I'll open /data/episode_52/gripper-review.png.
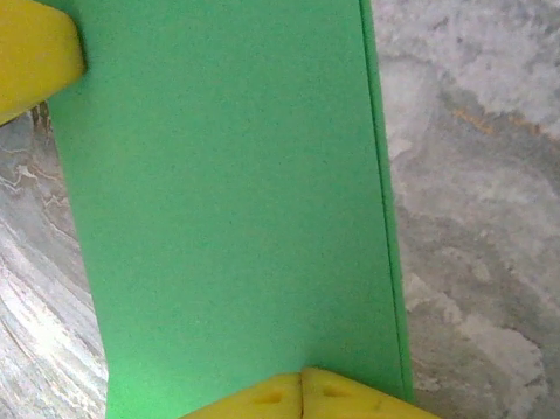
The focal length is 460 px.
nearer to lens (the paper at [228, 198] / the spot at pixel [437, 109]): the spot at pixel [437, 109]
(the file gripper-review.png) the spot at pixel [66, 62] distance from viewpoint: 11 cm
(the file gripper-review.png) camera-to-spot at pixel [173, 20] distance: 9 cm
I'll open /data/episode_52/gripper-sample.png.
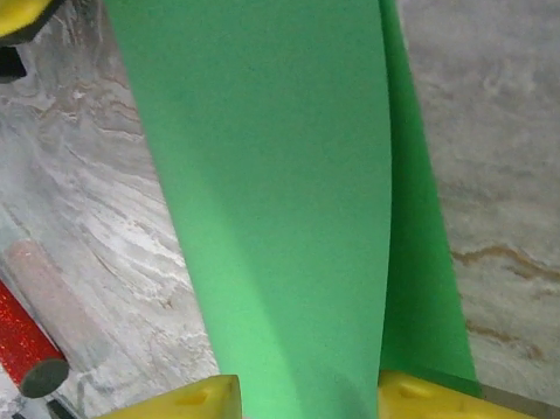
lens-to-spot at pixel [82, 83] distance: 18 cm
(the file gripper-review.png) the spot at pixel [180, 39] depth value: 9 cm
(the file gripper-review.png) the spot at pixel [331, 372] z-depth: 9 cm
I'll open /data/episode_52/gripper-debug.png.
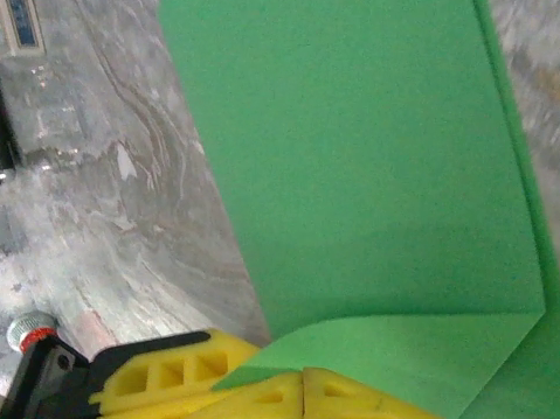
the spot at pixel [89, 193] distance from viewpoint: 29 cm
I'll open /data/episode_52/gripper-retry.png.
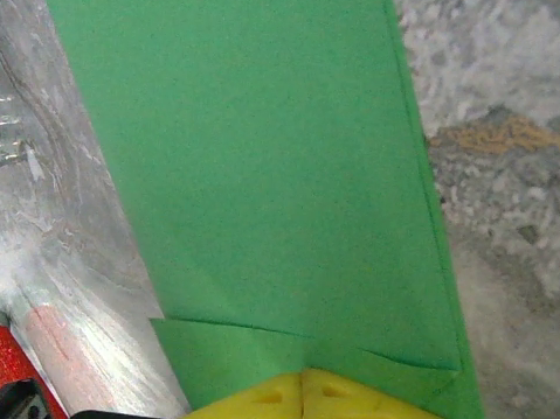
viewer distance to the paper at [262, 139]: 8 cm
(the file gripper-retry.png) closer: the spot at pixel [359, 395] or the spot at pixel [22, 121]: the spot at pixel [359, 395]
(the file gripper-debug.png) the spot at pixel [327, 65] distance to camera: 10 cm
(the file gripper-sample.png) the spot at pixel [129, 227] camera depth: 19 cm
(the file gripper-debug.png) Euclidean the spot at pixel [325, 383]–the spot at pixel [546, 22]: 7 cm
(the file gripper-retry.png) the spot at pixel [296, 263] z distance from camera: 8 cm
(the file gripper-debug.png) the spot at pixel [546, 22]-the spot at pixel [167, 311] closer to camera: the spot at pixel [546, 22]
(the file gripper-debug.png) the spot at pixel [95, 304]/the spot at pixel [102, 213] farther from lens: the spot at pixel [95, 304]
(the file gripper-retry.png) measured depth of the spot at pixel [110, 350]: 22 cm
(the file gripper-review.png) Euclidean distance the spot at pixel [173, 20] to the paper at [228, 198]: 4 cm
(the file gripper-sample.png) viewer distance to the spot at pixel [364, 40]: 8 cm
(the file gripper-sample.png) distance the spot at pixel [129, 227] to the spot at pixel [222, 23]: 11 cm
